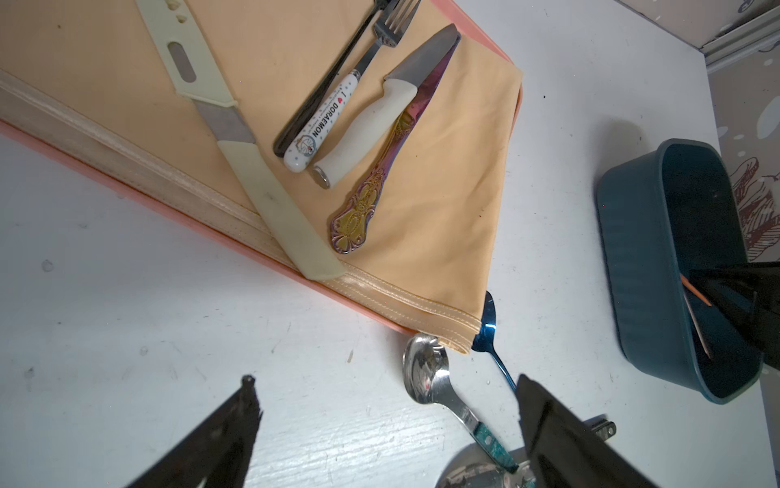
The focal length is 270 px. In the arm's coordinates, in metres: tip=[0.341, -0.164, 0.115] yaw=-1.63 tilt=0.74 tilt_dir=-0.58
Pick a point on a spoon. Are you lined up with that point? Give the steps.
Spoon: pixel (426, 363)
Where the gripper would land if lowered straight down: (327, 341)
Gap right in the image: about 0.066 m
Gap up in the image: about -0.015 m
Image right, in the arm's axes = (cos(yaw), sin(yaw)) = (cos(-1.63), sin(-1.63)) = (-0.059, -0.998)
Image up, in the arm's axes = (-sin(yaw), cos(yaw)) = (0.998, -0.059)
Move = gap right * image right + gap up * image up = 0.066 * (-0.059, -0.998) + (-0.015) * (0.998, -0.059) = (-0.019, -0.065) m
Target = tip + move = (0.341, -0.164) + (-0.019, -0.065) = (0.322, -0.229) m
Distance to move = sqrt((-0.019)^2 + (-0.065)^2) = 0.068 m
Lined up (within 0.02 m)? 0.068 >= 0.02, so no
